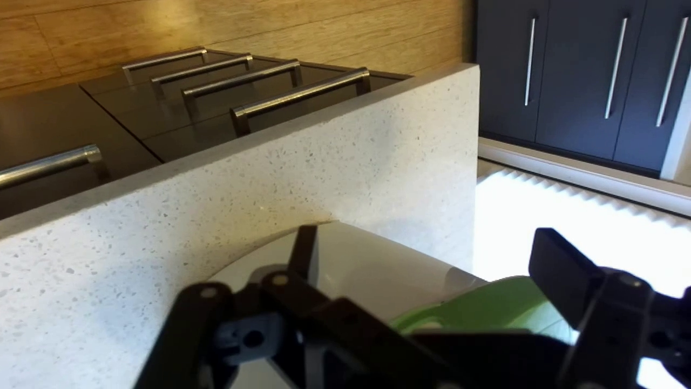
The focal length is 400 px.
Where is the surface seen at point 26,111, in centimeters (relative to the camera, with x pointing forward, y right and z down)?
(69.2, -56.2, -14.8)

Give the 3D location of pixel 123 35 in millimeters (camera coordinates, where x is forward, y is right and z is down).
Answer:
(1044, -593, -422)

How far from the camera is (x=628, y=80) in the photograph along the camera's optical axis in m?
1.332

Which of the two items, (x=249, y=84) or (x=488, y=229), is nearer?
(x=249, y=84)

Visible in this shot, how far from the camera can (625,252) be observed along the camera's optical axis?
4.027ft

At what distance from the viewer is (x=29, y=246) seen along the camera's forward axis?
0.820 feet

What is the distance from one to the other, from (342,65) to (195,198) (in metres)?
1.266

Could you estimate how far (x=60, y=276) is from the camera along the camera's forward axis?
26.6 centimetres

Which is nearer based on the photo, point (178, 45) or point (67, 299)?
point (67, 299)

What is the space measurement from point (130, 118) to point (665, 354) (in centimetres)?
59.5

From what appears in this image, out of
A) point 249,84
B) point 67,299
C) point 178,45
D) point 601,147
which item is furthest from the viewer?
point 601,147

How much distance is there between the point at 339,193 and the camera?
399 mm

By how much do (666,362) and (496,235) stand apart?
1.360 m

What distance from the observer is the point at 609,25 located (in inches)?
51.37

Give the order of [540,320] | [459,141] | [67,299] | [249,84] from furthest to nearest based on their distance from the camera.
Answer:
[249,84] → [459,141] → [67,299] → [540,320]

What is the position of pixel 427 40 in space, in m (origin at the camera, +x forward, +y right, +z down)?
(1.672, 0.333, -0.654)

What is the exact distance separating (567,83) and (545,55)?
0.134m

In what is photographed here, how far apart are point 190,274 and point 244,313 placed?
239mm

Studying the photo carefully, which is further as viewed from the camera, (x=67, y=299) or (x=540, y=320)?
(x=67, y=299)

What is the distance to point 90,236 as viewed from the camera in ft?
0.884

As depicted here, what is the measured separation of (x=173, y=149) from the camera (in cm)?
39.8

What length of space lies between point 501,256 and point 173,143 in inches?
45.43

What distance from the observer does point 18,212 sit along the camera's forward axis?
27.1 centimetres
